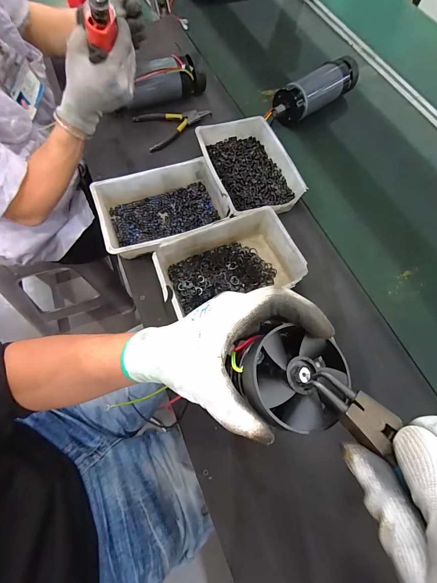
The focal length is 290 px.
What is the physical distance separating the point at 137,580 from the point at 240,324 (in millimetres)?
463

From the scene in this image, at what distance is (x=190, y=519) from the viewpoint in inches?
18.26

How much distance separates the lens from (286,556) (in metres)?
0.342

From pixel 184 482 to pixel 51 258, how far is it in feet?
1.959

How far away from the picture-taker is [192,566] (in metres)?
1.058

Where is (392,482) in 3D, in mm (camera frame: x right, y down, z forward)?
(88, 97, 148)

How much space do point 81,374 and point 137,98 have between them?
598 millimetres

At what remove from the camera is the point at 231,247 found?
49.3 centimetres

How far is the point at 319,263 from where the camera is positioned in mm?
520

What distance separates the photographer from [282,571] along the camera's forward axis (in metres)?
0.338

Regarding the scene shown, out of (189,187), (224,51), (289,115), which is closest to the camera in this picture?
(189,187)

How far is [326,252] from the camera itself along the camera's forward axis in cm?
51.8

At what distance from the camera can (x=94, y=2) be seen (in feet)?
1.069

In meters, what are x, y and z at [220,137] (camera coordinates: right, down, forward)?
(0.004, -0.300, 0.571)

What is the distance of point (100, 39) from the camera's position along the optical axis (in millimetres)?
370

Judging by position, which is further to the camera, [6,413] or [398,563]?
[6,413]

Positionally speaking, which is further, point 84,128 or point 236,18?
point 236,18

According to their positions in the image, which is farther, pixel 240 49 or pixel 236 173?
pixel 240 49

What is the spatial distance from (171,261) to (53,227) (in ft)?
1.156

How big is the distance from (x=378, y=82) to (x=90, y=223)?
80.3cm

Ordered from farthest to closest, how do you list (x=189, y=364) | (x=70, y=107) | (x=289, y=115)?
(x=289, y=115), (x=70, y=107), (x=189, y=364)

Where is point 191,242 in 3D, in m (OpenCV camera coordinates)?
(-0.043, -0.076, 0.455)

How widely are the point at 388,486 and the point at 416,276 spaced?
45.7cm
